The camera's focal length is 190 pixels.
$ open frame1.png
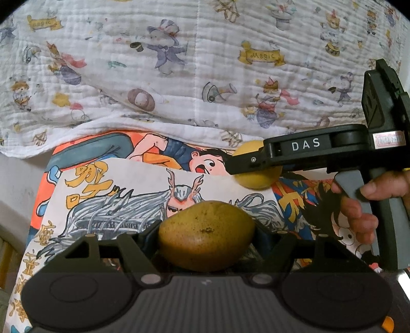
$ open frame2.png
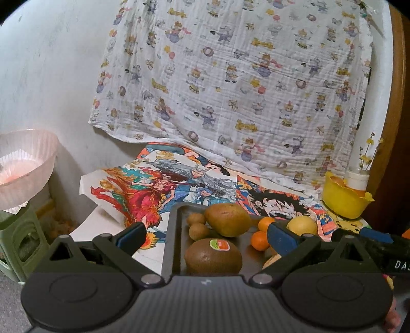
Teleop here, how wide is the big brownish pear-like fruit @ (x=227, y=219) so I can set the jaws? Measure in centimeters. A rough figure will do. 7 cm.
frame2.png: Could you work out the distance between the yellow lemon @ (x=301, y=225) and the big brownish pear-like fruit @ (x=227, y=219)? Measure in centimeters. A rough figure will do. 16 cm.
